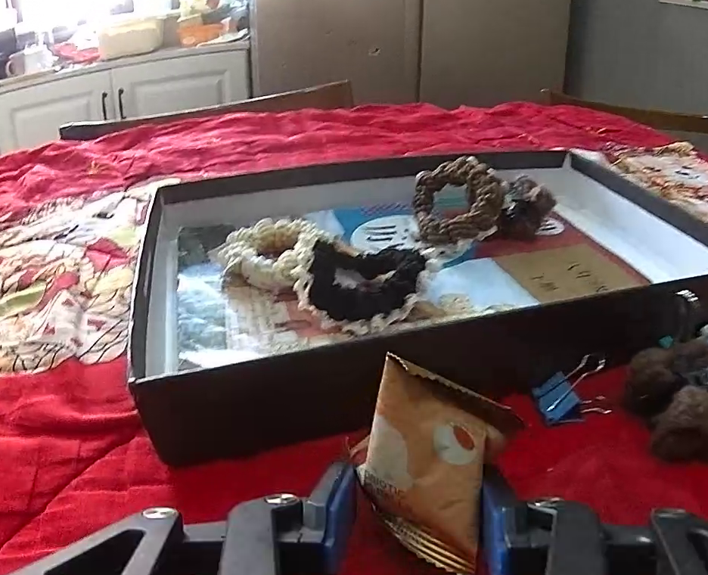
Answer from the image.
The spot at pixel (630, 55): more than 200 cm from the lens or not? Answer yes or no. No.
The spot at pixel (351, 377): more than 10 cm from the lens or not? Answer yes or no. Yes.
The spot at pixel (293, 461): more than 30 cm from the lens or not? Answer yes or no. No.
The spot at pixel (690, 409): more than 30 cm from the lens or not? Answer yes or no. No.
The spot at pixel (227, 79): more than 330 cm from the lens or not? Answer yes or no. No.
